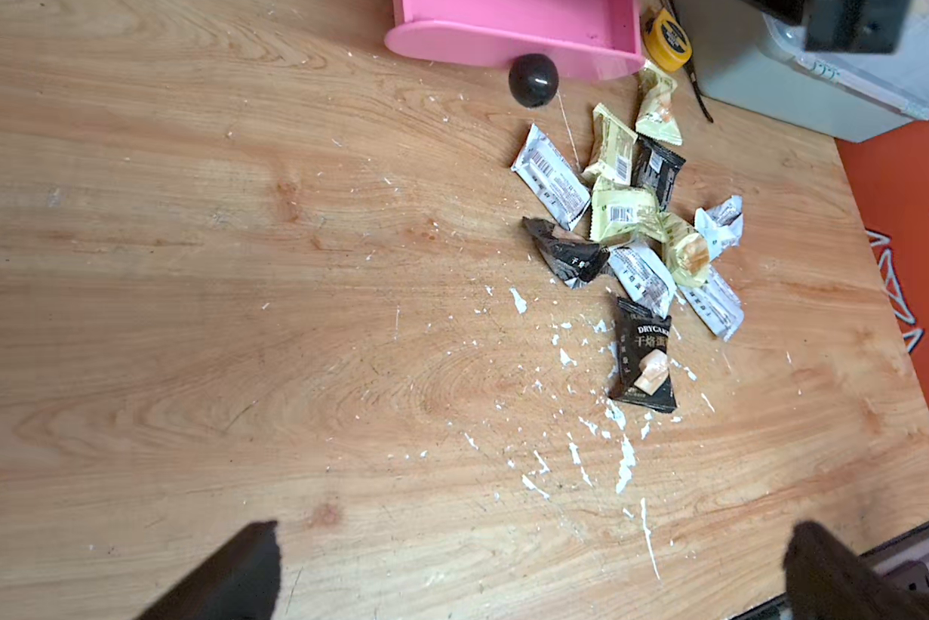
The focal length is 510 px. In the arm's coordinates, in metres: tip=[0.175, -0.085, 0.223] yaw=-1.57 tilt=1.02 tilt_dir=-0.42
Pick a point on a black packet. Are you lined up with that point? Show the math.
Black packet: at (641, 326)
Going straight down, the gripper lands at: (302, 519)
Gap right in the image ≈ 0.224 m
Gap up in the image ≈ 0.123 m
Image right, in the arm's axes = (cos(yaw), sin(yaw)) = (cos(-1.57), sin(-1.57)) = (0.001, -1.000)
Image up, in the arm's axes = (-sin(yaw), cos(yaw)) = (1.000, 0.001)
Move = gap right × image right + gap up × image up = 0.224 × (0.001, -1.000) + 0.123 × (1.000, 0.001) = (0.123, -0.224) m
Target = tip + move = (0.175, -0.085) + (0.123, -0.224) = (0.298, -0.309) m
Length of the move = √(0.123² + (-0.224)²) = 0.256 m
Lined up (within 0.02 m)? 0.256 ≥ 0.02, so no
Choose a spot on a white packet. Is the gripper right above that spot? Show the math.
White packet: at (541, 166)
Going straight down, the gripper lands at: (302, 519)
Gap right in the image ≈ 0.137 m
Gap up in the image ≈ 0.234 m
Image right, in the arm's axes = (cos(yaw), sin(yaw)) = (cos(-1.57), sin(-1.57)) = (0.001, -1.000)
Image up, in the arm's axes = (-sin(yaw), cos(yaw)) = (1.000, 0.001)
Move = gap right × image right + gap up × image up = 0.137 × (0.001, -1.000) + 0.234 × (1.000, 0.001) = (0.234, -0.137) m
Target = tip + move = (0.175, -0.085) + (0.234, -0.137) = (0.409, -0.222) m
Length of the move = √(0.234² + (-0.137)²) = 0.271 m
Lined up (within 0.02 m)? 0.271 ≥ 0.02, so no
